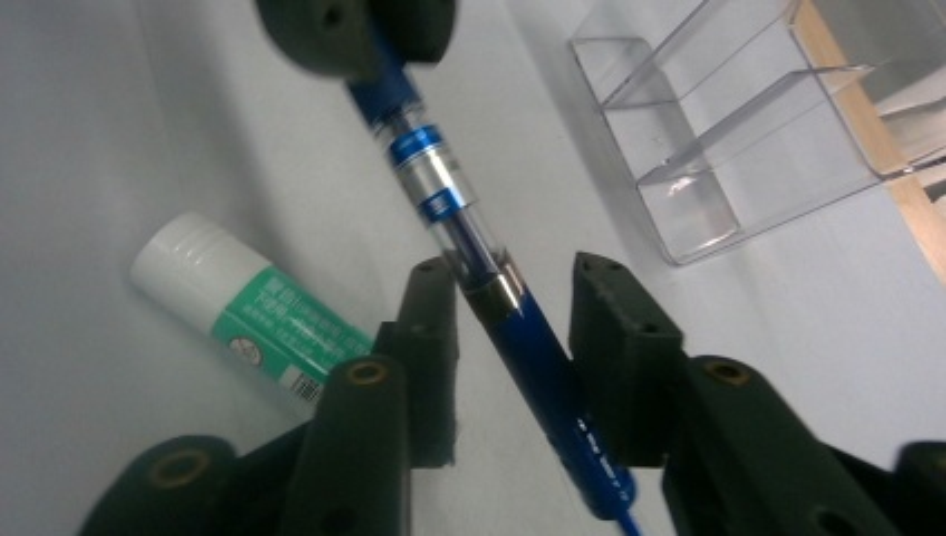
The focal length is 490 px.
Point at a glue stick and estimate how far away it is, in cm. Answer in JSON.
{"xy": [251, 307], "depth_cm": 12.4}
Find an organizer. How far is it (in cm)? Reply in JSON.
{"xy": [737, 135], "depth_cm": 17.6}
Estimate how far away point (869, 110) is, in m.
0.19
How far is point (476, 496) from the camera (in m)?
0.15
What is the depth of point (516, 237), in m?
0.19
